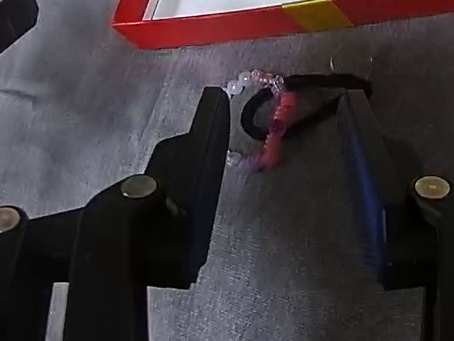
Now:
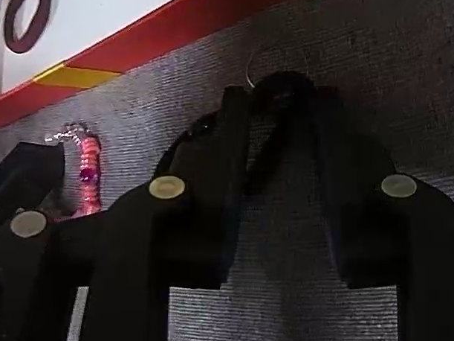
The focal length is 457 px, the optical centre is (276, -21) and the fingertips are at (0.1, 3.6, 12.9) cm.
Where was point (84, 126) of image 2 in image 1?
[273, 69]
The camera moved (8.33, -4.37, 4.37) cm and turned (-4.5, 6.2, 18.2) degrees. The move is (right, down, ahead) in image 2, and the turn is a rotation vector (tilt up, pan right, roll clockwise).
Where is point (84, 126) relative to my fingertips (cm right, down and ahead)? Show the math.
In image 1: (273, 69)
Lens distortion: too large to triangulate
Estimated depth ≈ 18.5 cm
Right of the camera ≈ -8.7 cm
Down from the camera ≈ 6.6 cm
From the fingertips = (right, down, depth) − fingertips = (-8.7, 6.6, 18.5) − (0.1, 3.6, 12.9) = (-8.8, 3.0, 5.6) cm
Would the fingertips close on that exact spot? no
